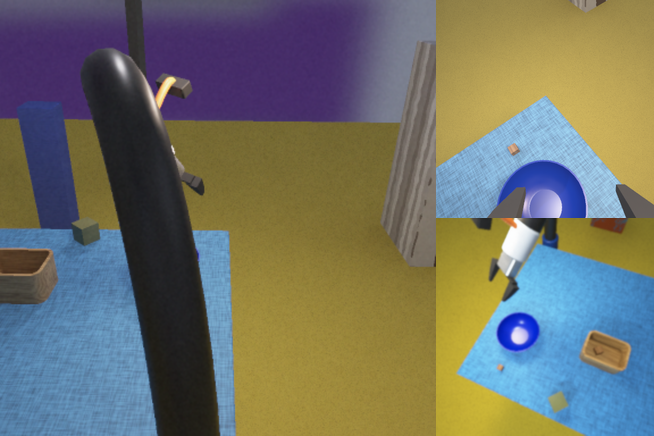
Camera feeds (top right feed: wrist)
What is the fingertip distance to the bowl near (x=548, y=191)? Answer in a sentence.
The Euclidean distance from the gripper fingertips to the bowl near (x=548, y=191) is 252 millimetres.
